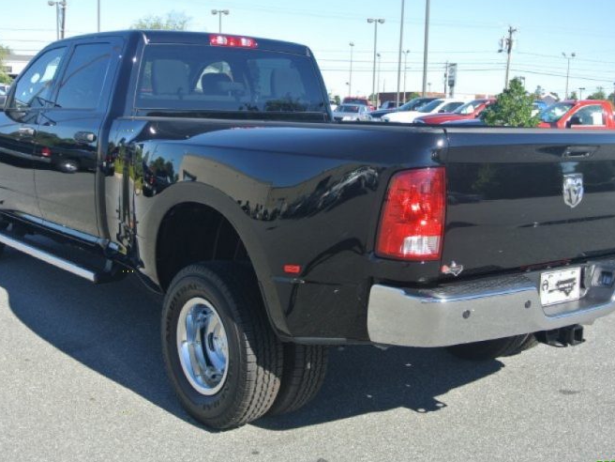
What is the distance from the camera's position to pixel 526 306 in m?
3.08

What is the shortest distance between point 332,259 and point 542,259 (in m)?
1.02

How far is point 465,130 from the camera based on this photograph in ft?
10.0

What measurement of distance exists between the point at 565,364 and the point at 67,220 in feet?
11.3

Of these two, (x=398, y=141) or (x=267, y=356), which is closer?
(x=398, y=141)

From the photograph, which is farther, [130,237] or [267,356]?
[130,237]

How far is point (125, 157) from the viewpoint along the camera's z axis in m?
4.25

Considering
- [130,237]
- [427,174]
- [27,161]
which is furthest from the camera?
[27,161]

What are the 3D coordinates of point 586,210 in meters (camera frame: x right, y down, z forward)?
(1.33, -0.10, 3.45)

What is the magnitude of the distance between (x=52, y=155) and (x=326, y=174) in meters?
2.81

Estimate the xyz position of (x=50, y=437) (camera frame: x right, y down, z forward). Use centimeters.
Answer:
(-124, 99, 350)

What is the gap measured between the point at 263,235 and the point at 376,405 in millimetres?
1320

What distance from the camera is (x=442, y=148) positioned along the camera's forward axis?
9.37ft

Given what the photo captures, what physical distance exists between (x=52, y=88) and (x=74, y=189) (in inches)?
44.0

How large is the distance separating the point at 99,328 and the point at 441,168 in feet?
10.3

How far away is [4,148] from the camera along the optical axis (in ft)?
19.2

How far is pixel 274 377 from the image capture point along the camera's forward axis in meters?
3.42

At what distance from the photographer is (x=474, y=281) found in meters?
3.05

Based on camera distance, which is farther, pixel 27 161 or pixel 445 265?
pixel 27 161

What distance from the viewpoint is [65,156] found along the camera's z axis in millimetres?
4912

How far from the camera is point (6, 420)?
12.1 ft

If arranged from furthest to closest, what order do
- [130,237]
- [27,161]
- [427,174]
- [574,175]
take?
[27,161], [130,237], [574,175], [427,174]

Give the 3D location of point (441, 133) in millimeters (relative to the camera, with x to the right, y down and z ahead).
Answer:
(531, -386, 2875)
